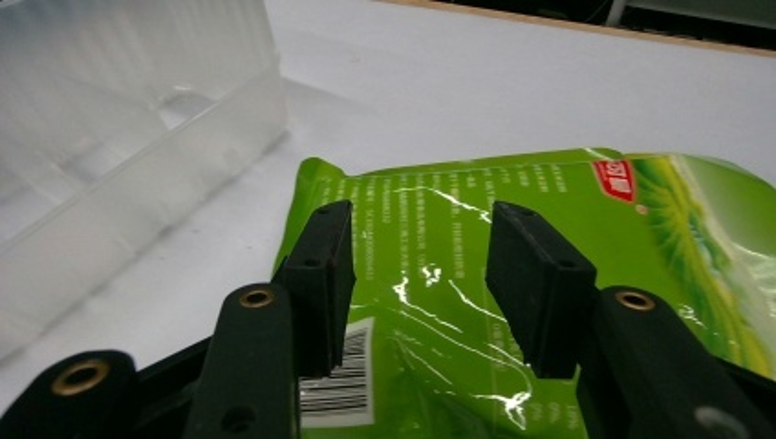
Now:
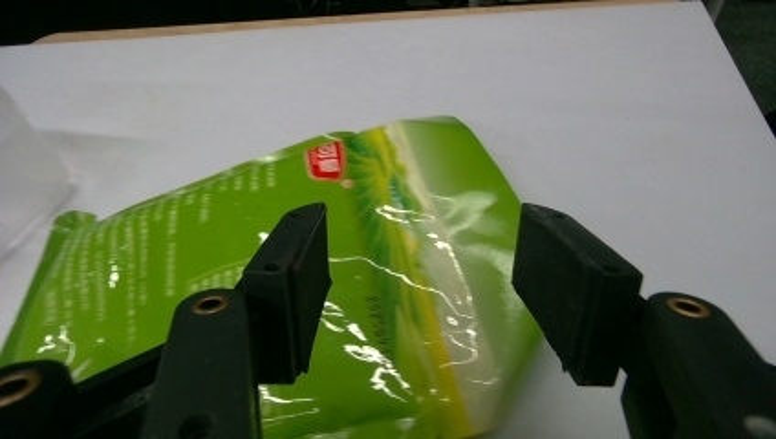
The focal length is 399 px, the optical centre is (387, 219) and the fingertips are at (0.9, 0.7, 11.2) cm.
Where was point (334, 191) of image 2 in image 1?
[628, 213]
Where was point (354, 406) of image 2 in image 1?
out of view
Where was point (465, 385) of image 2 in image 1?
out of view
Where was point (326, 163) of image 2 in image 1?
[617, 182]
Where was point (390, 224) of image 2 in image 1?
[696, 266]
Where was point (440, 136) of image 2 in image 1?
[734, 183]
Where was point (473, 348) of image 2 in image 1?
out of view
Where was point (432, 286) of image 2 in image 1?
[767, 350]
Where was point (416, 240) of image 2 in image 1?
[730, 292]
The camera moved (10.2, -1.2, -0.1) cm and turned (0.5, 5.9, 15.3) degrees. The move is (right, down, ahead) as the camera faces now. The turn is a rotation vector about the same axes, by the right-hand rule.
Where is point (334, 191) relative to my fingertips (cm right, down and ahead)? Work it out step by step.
Match in image 1: (628, 213)
Lens distortion: small
Corrected for the turn = (628, 213) rotated by (-0.5, -5.9, -15.3) degrees = (566, 162)
Parallax in x = 566 - 334 = 232 px
Pixels from centre = 566 - 387 = 179 px
Depth = (focal length * move right - pixels from centre * move ahead) / parallax = (399 * 10.2 - 179 * (-0.1)) / 232 = (4069.8 - (-17.9)) / 232 = 4087.7 / 232 = 17.6 cm
Right of the camera = (x - centre x) * depth / focal length = (334 - 387) * 17.6 / 399 = -2.3 cm
Down from the camera = (y - centre y) * depth / focal length = (191 - 219) * 17.6 / 399 = -1.2 cm
Offset = (right, down, depth) - fingertips = (-2.3, -1.2, 17.6) - (0.9, 0.7, 11.2) = (-3.2, -1.9, 6.4) cm
Between the fingers? no
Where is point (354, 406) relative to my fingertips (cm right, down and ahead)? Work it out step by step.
Match in image 1: out of view, so can't triangulate
Estimated depth ~ 12.8 cm
Right of the camera = (x - centre x) * depth / focal length = (354 - 387) * 12.8 / 399 = -1.1 cm
Down from the camera = (y - centre y) * depth / focal length = (406 - 219) * 12.8 / 399 = 6.0 cm
Offset = (right, down, depth) - fingertips = (-1.1, 6.0, 12.8) - (0.9, 0.7, 11.2) = (-2.0, 5.3, 1.6) cm
Between the fingers? no
